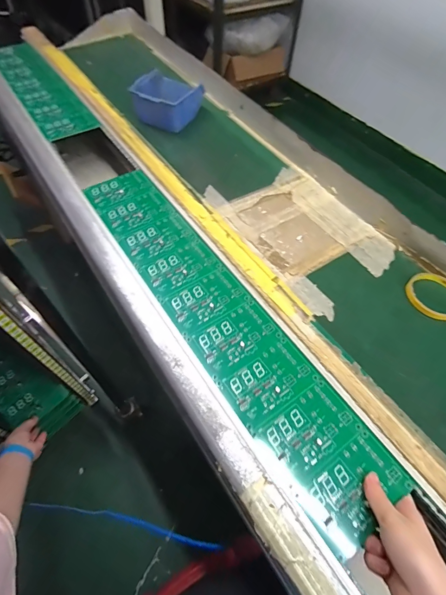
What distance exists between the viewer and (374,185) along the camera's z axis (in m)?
2.200

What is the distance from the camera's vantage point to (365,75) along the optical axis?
2.040 meters

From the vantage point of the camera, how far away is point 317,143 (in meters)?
2.316

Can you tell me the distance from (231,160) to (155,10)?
772 mm

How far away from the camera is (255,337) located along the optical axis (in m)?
0.472

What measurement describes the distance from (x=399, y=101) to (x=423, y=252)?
200.5 cm

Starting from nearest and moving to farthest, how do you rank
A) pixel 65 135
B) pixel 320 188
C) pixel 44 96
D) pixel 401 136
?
1. pixel 320 188
2. pixel 65 135
3. pixel 44 96
4. pixel 401 136

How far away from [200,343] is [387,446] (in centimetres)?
26.8

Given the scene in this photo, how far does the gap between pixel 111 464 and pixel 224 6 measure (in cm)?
222.2

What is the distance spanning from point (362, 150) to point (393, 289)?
198.9 centimetres

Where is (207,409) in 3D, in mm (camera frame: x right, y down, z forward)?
(-19, 138, 404)

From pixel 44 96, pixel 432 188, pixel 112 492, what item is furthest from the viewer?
pixel 432 188

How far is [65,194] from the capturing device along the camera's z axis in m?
0.622

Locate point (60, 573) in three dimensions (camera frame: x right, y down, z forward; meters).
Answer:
(-0.456, 0.779, 0.924)

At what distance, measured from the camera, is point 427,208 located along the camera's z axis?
194.6 cm

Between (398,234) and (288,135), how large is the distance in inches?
11.82

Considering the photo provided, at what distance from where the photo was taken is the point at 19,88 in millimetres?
867

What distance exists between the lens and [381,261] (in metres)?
0.556

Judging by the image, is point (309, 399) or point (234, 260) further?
point (234, 260)

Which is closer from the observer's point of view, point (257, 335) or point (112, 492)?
point (257, 335)

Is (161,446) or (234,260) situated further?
(161,446)

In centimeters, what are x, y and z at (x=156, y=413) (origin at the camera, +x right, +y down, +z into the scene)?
(-21.6, 37.5, 105.9)

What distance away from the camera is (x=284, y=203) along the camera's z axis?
24.83 inches
